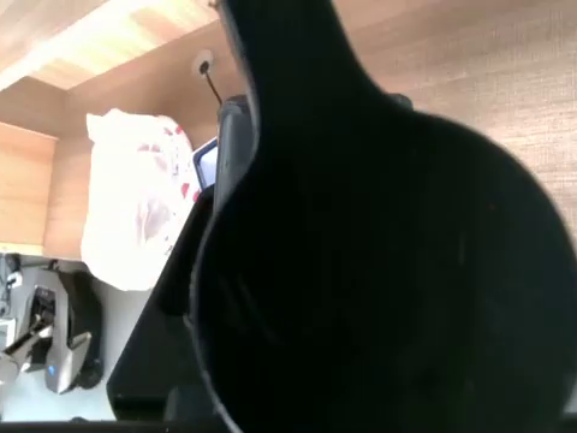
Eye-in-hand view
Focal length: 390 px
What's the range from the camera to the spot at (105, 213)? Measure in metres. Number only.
0.736
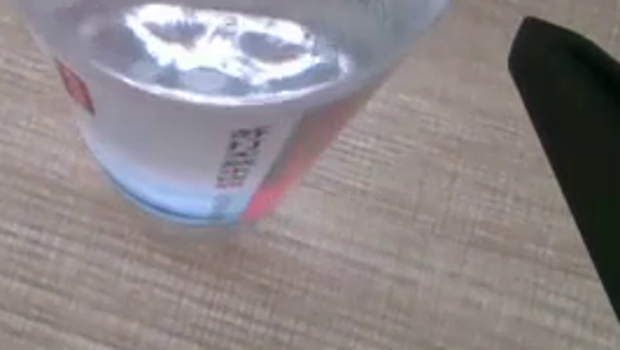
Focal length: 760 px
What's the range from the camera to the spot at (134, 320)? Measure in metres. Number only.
0.213
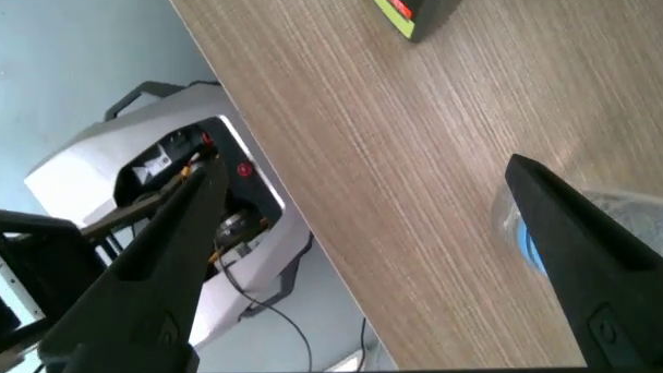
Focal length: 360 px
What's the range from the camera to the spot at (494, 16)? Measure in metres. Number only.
0.231
